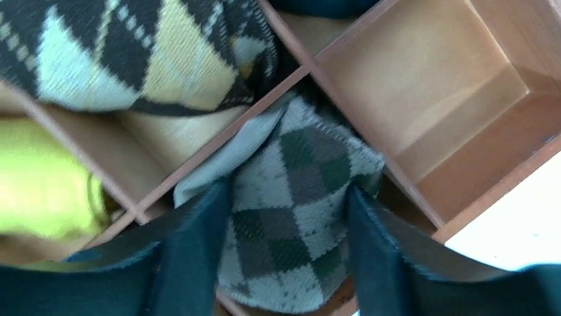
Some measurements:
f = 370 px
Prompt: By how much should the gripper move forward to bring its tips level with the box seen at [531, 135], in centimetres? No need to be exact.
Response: Roughly 2 cm.

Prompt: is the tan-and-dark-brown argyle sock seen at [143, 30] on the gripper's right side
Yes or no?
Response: no

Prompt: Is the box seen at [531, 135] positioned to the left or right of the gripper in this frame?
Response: Right, no doubt.

